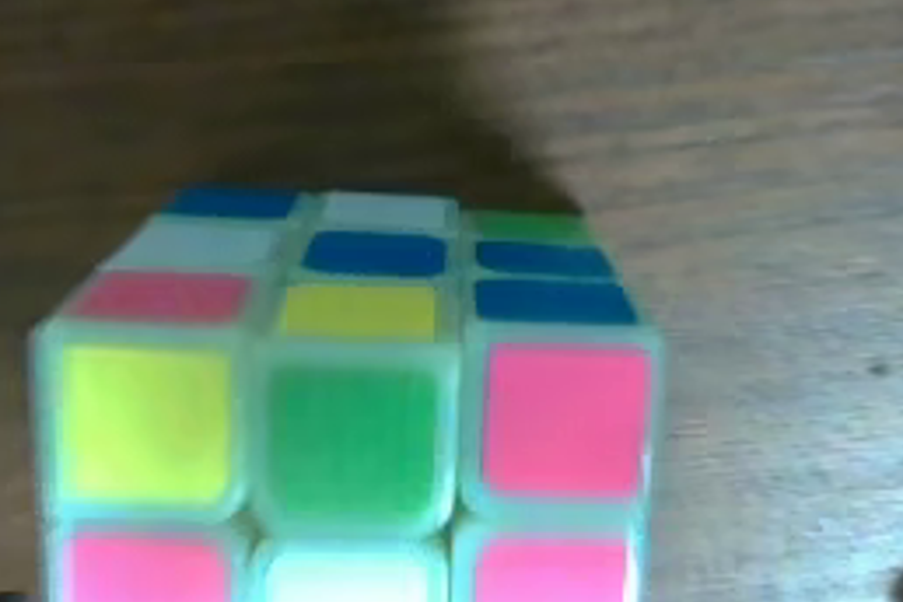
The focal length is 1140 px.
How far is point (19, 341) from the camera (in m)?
0.159
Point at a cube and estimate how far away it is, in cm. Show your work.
Position in the image: (351, 369)
Endpoints: (44, 514), (642, 535)
Size in the image = sqrt((642 - 44)**2 + (535 - 514)**2) = 598 px
True size ~ 5.6 cm
Distance = focal length * true size / size in the image = 1140 * 5.6 / 598 = 10.7 cm
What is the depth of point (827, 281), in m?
0.163
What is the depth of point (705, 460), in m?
0.169
